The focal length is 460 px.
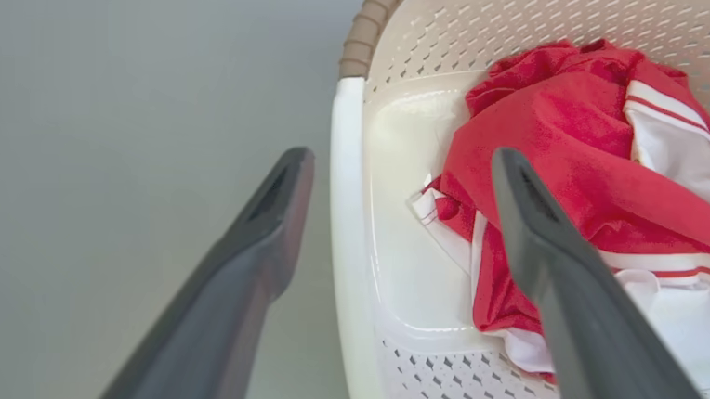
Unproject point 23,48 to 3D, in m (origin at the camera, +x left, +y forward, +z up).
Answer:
(0.191, 0.261, 0.087)

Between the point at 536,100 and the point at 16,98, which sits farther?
the point at 16,98

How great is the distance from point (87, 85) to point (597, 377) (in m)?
0.293

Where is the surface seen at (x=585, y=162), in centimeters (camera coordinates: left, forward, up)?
(-11.1, 21.3, 1.7)

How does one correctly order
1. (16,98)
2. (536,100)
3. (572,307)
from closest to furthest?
(572,307), (536,100), (16,98)

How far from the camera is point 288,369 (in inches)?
11.32

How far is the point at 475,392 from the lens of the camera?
24.3cm

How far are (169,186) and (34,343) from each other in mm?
110

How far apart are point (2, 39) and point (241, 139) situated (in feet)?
0.479

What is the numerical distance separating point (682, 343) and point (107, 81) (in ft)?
1.124

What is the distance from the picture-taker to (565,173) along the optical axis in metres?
0.217

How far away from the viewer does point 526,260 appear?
0.289 feet

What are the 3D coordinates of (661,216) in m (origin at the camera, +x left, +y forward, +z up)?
(-0.149, 0.213, -0.009)

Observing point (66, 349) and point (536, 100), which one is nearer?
point (536, 100)

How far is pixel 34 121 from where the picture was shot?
263mm

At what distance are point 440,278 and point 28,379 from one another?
0.237 metres

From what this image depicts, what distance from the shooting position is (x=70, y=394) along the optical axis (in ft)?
0.887

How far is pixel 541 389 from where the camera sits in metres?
0.241

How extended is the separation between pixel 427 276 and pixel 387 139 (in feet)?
0.292

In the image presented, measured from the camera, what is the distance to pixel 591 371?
0.064 m

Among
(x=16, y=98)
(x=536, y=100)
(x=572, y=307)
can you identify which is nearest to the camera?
(x=572, y=307)

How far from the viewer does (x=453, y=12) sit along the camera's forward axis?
0.204 m

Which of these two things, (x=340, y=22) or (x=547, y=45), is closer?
(x=547, y=45)
